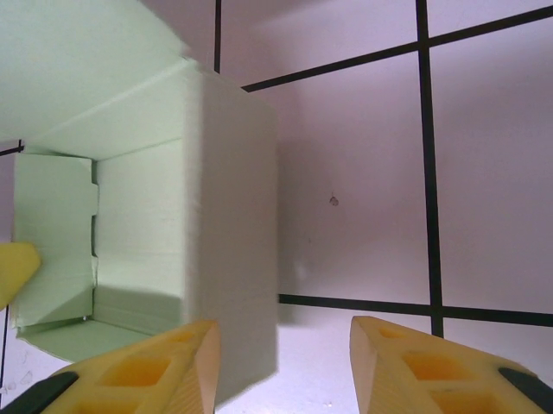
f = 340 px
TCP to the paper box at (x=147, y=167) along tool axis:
10.8 cm
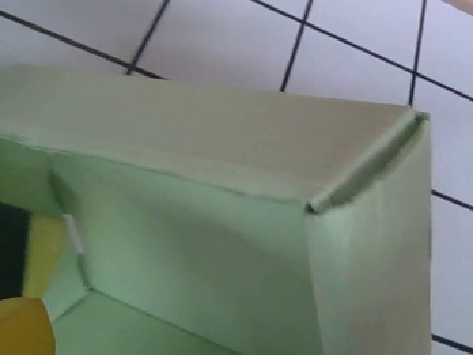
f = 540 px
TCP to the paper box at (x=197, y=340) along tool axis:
6.8 cm
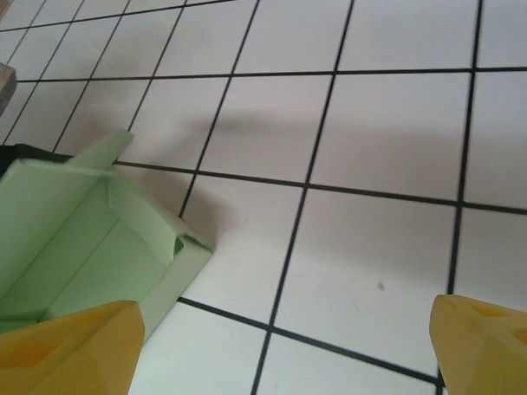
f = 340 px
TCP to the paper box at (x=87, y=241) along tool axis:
16.9 cm
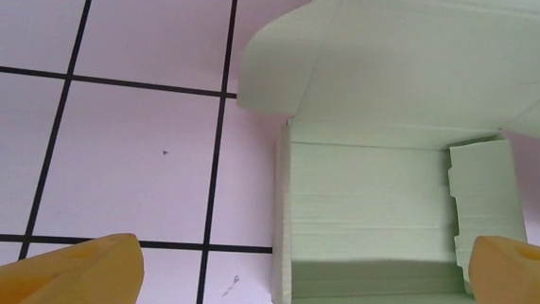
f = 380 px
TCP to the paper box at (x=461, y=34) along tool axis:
8.0 cm
